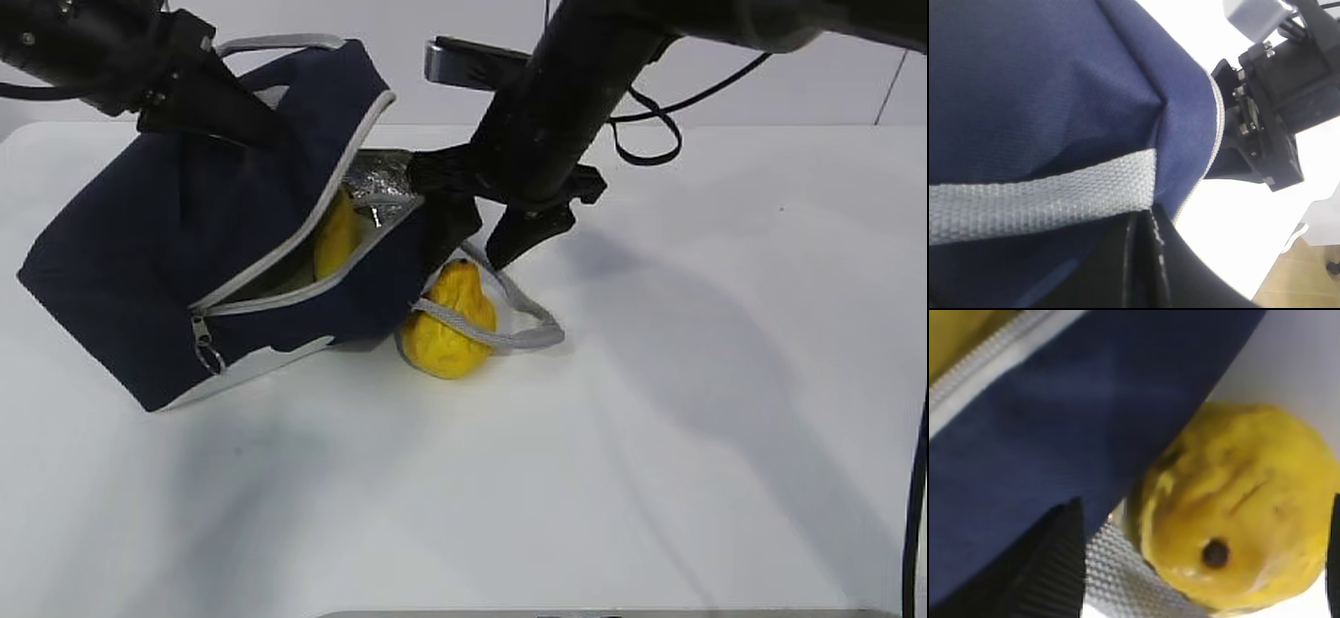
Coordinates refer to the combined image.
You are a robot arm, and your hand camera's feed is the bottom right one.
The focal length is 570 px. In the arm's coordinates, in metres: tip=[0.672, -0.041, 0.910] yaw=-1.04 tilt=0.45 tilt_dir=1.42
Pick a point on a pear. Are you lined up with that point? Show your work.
Pear: at (1242, 499)
Spot straight below the gripper: (1226, 515)
Offset right in the picture ≈ 0.002 m
Offset up in the picture ≈ 0.002 m
Picture right, in the arm's axes = (cos(yaw), sin(yaw)) = (cos(-1.04), sin(-1.04)) = (0.506, -0.862)
Picture up, in the arm's axes = (-sin(yaw), cos(yaw)) = (0.862, 0.506)
Move = offset right × picture right + offset up × picture up = 0.002 × (0.506, -0.862) + 0.002 × (0.862, 0.506) = (0.003, -0.001) m
Target = tip + move = (0.672, -0.041) + (0.003, -0.001) = (0.675, -0.042) m
Distance to move = √(0.003² + (-0.001)²) = 0.003 m
Lined up (within 0.02 m)? 0.003 < 0.02, so yes
